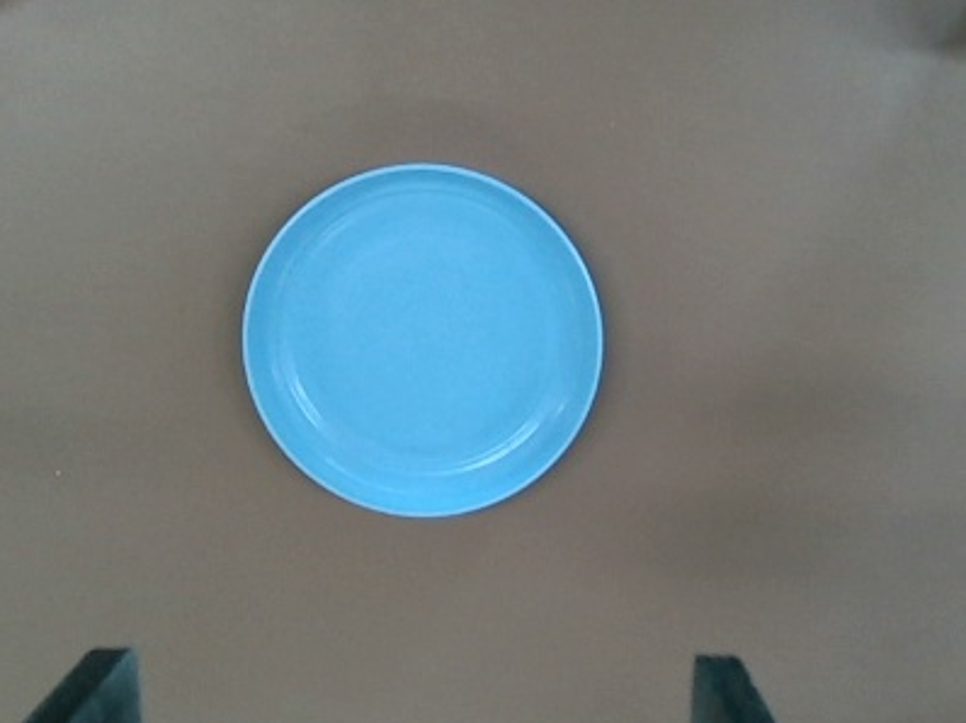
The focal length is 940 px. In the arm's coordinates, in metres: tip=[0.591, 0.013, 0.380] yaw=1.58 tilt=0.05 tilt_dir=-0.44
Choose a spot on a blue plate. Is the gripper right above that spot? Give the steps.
Blue plate: at (423, 333)
Where the gripper would land: (474, 337)
Error right in the image ~ -0.029 m
Error up in the image ~ 0.003 m
Image right, in the arm's axes = (cos(yaw), sin(yaw)) = (cos(1.58), sin(1.58)) = (-0.009, 1.000)
Image up, in the arm's axes = (-sin(yaw), cos(yaw)) = (-1.000, -0.009)
Move = error right * image right + error up * image up = -0.029 * (-0.009, 1.000) + 0.003 * (-1.000, -0.009) = (-0.003, -0.029) m
Goal = tip + move = (0.591, 0.013) + (-0.003, -0.029) = (0.588, -0.016) m
Length of the move = sqrt((-0.003)**2 + (-0.029)**2) = 0.029 m
Lined up (within 0.02 m)? 0.029 >= 0.02, so no
